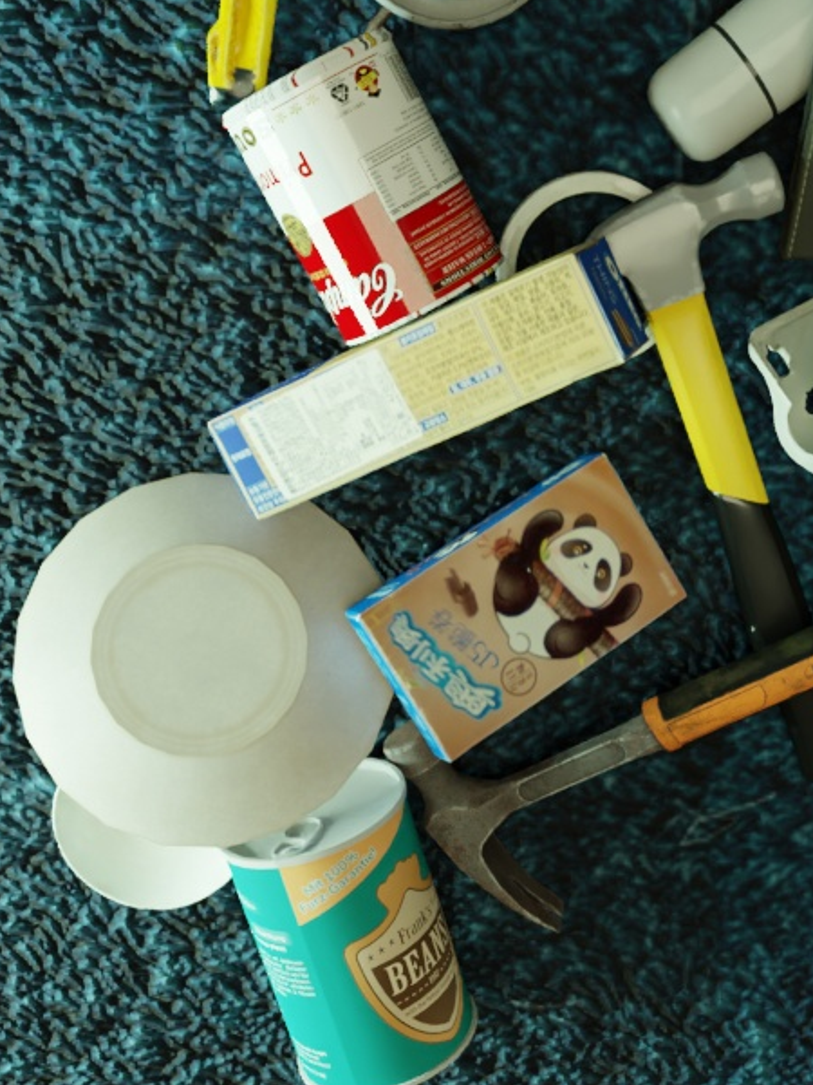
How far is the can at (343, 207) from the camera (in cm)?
76.5
